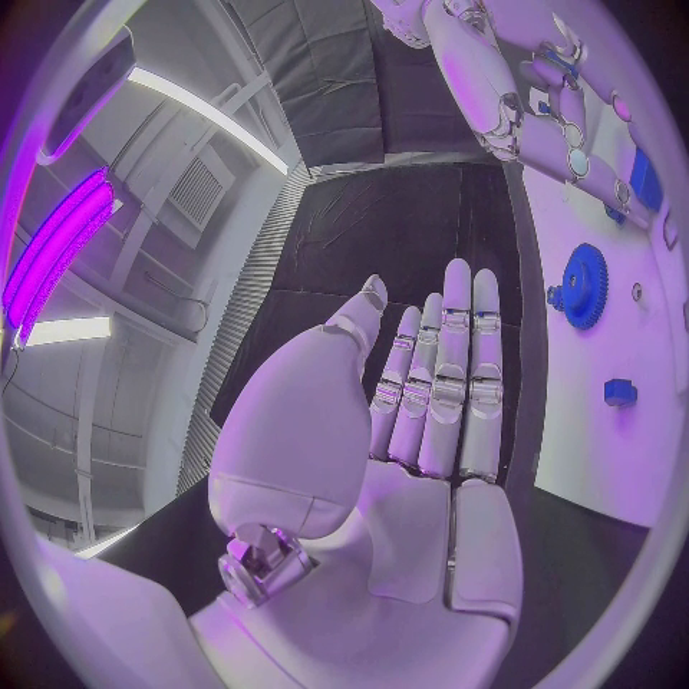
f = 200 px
(1) depth from camera for the point at (208,213)
Solution: About 148cm
(2) Tell me the distance between the camera and the point at (264,197).
Solution: About 163cm
(3) Give the 3D distance separating the point at (205,251) and the point at (218,167).
Solution: About 73cm
(4) Find the distance between the point at (205,251) and the camera.
Solution: About 150cm
(5) Which is at a greater distance from the camera, the point at (399,246) or the point at (218,167)?
Solution: The point at (218,167)
(6) Tell me the distance from the viewpoint to the point at (266,272).
Solution: About 126cm
(7) Work out how far the point at (185,211) is from the camera's viewpoint.
Solution: About 129cm
(8) what's the real distance the point at (399,246) to the point at (208,213)
Solution: About 190cm
